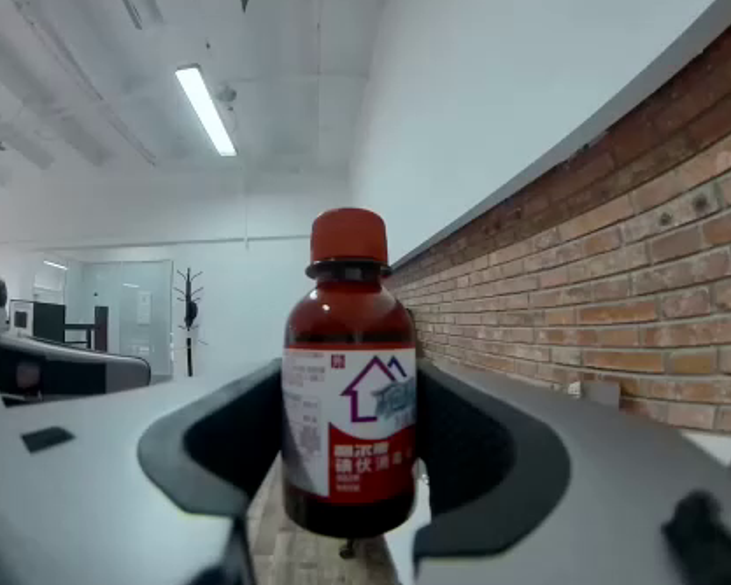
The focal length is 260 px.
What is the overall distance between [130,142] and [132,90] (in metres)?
1.020

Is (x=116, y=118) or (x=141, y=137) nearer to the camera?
(x=116, y=118)

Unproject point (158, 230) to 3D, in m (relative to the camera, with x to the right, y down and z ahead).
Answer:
(-2.833, -0.729, 2.962)

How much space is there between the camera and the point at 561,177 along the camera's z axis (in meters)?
0.607

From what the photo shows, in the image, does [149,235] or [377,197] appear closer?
[377,197]

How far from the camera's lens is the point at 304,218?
339.4 cm

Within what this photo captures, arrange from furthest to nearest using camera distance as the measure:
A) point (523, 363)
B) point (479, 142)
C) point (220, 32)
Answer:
point (220, 32) → point (523, 363) → point (479, 142)

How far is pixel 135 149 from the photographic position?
8.422ft

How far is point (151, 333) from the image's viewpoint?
2.925m

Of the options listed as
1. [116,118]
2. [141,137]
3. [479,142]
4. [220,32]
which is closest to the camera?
[479,142]

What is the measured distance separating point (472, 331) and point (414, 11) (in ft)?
5.445

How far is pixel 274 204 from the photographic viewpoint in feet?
10.898

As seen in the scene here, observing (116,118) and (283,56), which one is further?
(116,118)

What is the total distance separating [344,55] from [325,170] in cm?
189.2

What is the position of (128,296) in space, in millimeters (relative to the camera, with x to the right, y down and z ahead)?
(-3172, 219, 2876)

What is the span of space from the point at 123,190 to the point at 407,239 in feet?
13.861

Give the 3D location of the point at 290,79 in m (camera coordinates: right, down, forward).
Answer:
(-0.714, -1.992, 1.925)

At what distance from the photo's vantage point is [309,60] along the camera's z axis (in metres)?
1.738

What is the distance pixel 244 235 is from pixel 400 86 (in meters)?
2.702

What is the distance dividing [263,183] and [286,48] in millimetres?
1966

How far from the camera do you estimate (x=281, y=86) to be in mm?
2003

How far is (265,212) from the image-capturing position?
3286mm

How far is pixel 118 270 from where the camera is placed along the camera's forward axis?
2.851m
